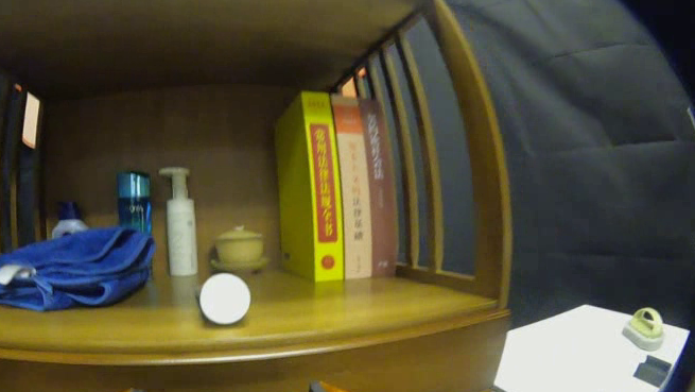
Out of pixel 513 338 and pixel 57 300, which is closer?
pixel 57 300

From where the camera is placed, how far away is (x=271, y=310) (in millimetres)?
271

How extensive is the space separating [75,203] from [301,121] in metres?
0.374

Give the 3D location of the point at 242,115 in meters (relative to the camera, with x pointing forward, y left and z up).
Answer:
(0.573, 0.170, 0.165)

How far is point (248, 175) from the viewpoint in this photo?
0.564 m

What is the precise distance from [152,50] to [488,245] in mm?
493

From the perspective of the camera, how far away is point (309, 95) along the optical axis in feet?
1.474

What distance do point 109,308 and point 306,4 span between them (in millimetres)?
447

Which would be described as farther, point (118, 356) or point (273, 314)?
point (273, 314)

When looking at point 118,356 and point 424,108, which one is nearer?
point 118,356

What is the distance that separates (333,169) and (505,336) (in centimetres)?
29.4

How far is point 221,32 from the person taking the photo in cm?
40.0

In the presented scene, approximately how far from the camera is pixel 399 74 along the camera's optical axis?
474mm

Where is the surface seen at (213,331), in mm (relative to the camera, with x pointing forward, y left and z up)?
(206, 88, -106)

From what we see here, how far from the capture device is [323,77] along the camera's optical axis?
0.599 meters

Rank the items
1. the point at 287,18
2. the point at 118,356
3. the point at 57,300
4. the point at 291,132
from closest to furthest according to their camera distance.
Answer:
the point at 118,356
the point at 57,300
the point at 287,18
the point at 291,132

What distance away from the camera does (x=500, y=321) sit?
0.914 feet

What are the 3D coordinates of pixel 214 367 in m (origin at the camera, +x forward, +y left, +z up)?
(0.175, 0.075, -0.119)

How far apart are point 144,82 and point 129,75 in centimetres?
3.7

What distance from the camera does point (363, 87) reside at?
1.806 ft

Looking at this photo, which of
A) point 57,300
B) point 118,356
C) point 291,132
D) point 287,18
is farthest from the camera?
point 291,132

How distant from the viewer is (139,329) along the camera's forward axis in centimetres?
19.6

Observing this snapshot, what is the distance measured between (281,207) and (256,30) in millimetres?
313
